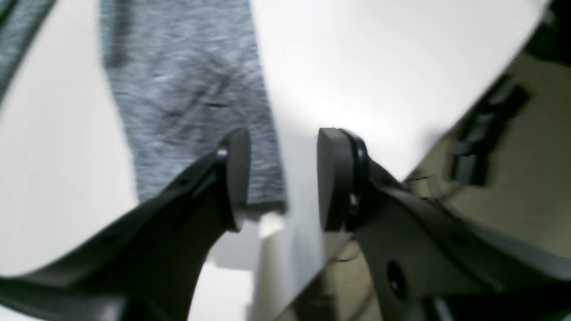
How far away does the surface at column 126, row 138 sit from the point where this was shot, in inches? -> 6.8 in
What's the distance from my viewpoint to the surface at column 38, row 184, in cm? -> 18.4 cm
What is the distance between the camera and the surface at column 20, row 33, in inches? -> 7.5 in
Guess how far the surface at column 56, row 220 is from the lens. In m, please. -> 0.182 m
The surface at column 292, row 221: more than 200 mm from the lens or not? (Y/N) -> N
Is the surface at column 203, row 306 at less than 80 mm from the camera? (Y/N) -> N
